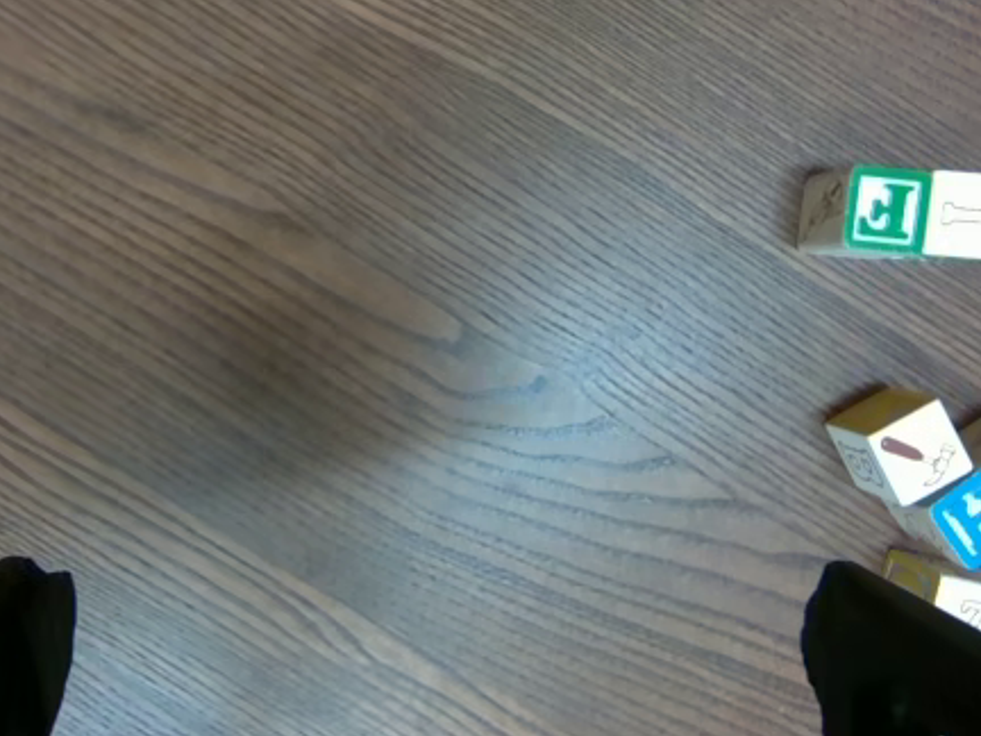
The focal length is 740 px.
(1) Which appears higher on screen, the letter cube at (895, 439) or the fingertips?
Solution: The letter cube at (895, 439) is higher in the camera image.
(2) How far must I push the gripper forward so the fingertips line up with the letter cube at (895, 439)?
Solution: The letter cube at (895, 439) is 15.6 centimeters ahead.
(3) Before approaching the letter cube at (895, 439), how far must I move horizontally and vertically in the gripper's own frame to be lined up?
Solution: Move 17.9 centimeters right and 7.9 centimeters down.
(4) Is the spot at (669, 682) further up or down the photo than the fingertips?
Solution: In the photo, the spot at (669, 682) appears further down.
